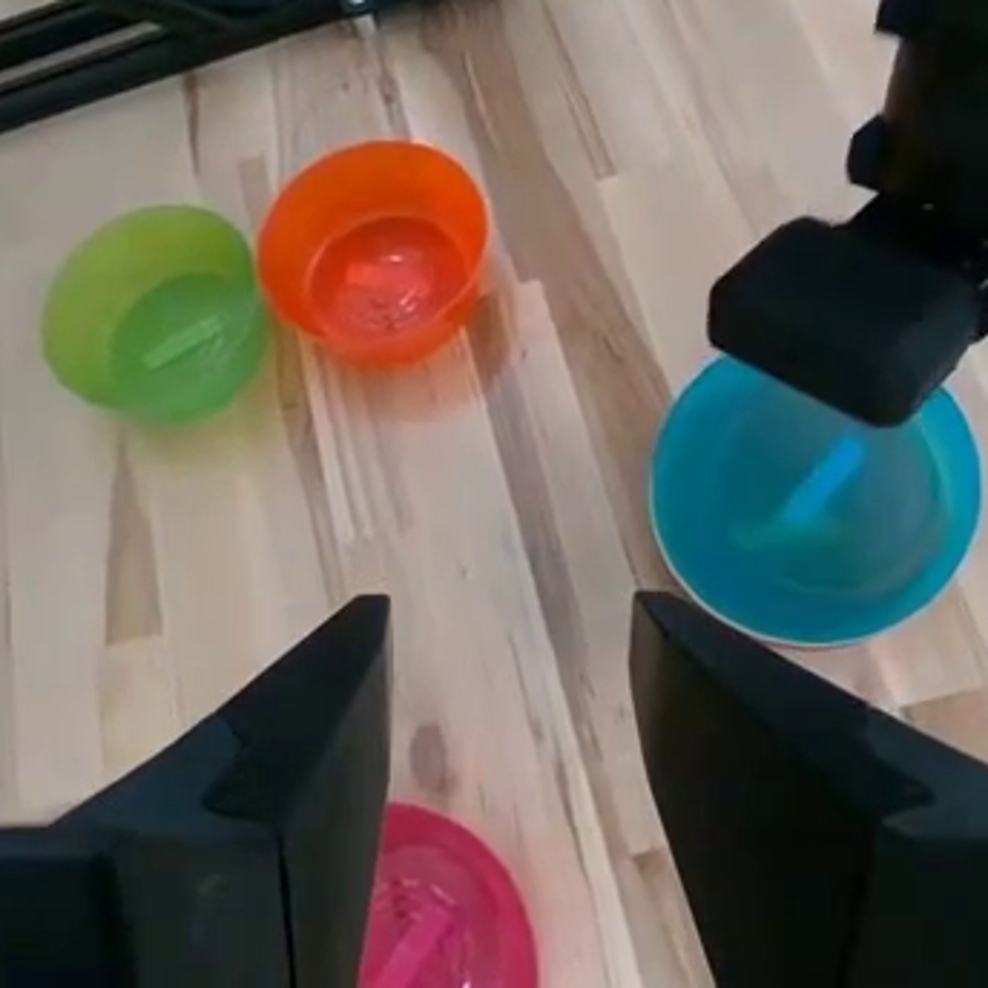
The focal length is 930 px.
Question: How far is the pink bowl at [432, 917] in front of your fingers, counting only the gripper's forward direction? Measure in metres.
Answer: Around 0.202 m to go.

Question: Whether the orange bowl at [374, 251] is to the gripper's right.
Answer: no

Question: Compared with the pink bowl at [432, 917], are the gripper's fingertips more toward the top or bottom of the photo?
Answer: The gripper's fingertips are closer to the top edge than the pink bowl at [432, 917].

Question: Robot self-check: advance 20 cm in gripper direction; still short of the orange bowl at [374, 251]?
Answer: yes

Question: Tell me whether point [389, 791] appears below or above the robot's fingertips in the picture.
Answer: In the picture, point [389, 791] is below the robot's fingertips.

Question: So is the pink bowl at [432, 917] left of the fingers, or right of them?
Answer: Left.

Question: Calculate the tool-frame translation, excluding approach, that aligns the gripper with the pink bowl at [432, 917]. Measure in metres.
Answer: You'd move 0.011 m left and 0.255 m down.

